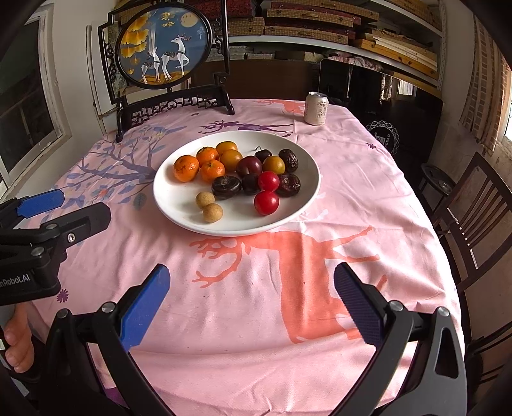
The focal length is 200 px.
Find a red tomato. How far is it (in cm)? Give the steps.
Location: (265, 201)
Edges: (255, 208), (278, 196)
Size in pixels = sqrt((278 - 255)^2 + (208 - 196)^2) = 26 px
Actual size: about 3.2 cm
Distance from the camera = focal length * actual size / size in pixels = 200 * 3.2 / 26 = 24.6 cm
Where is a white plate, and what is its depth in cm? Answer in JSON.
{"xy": [175, 198], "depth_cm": 27.6}
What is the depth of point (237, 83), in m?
1.07
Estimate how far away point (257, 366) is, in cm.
13.2
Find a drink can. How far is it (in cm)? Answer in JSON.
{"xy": [317, 103], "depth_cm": 44.9}
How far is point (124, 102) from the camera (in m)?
0.46
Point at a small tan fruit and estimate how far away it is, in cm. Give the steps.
Location: (212, 212)
Edges: (203, 217), (222, 208)
Size in pixels = sqrt((222 - 203)^2 + (217 - 208)^2) = 21 px
Actual size: about 2.5 cm
Distance from the camera = focal length * actual size / size in pixels = 200 * 2.5 / 21 = 23.8 cm
